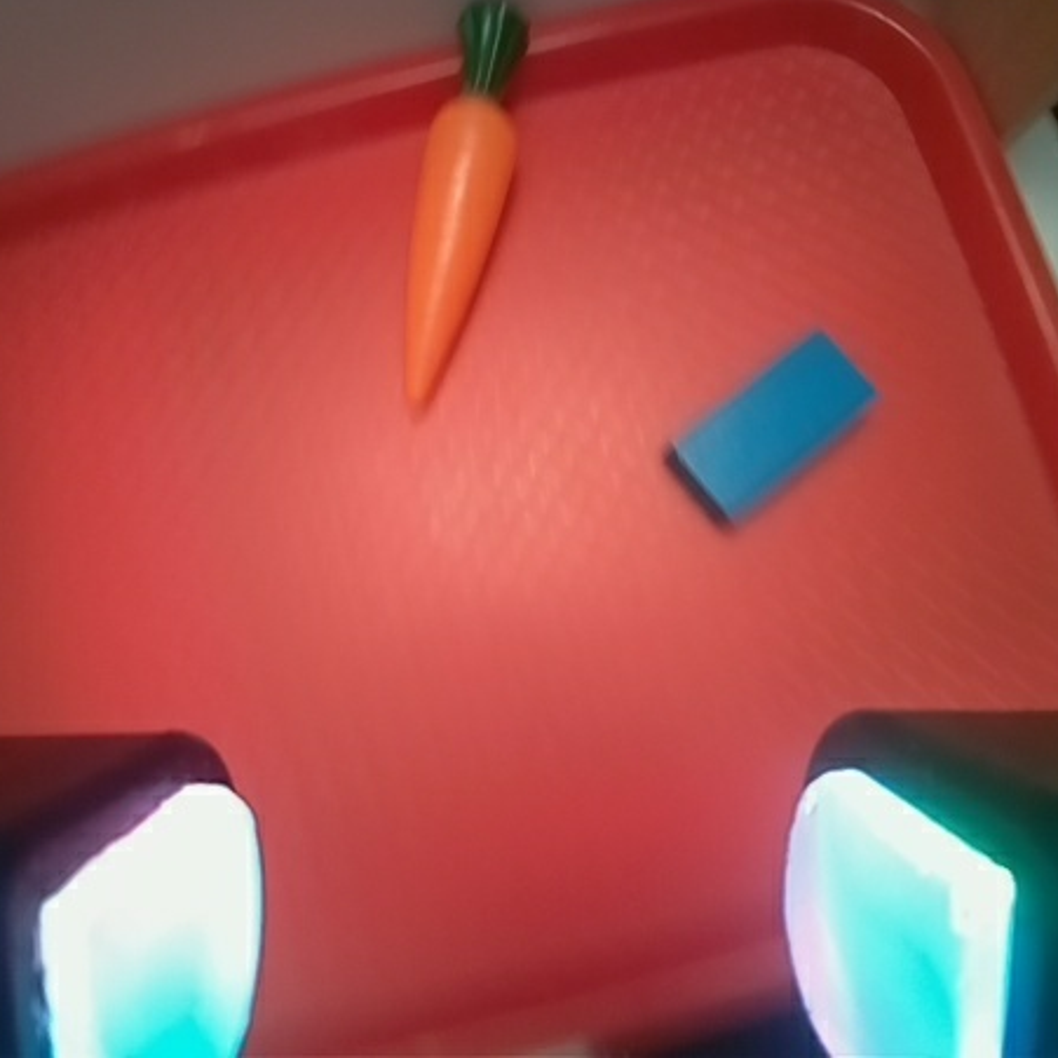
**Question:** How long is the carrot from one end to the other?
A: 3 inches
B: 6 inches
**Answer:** B

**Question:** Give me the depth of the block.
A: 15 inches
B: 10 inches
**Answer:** B

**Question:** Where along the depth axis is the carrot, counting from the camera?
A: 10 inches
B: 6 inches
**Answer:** A

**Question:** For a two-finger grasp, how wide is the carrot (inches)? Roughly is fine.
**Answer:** 1 inch

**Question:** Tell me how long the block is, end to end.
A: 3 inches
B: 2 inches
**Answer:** A

